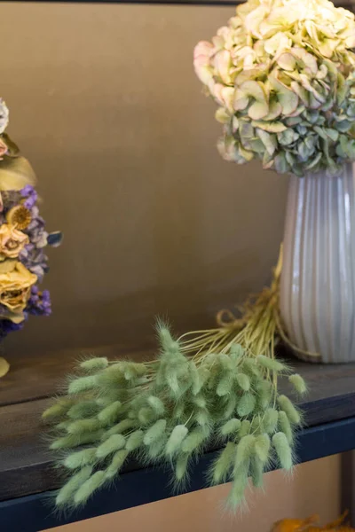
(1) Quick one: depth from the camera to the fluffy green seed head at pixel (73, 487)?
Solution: 81.1 centimeters
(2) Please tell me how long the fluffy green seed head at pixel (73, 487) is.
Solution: 4.5 centimeters
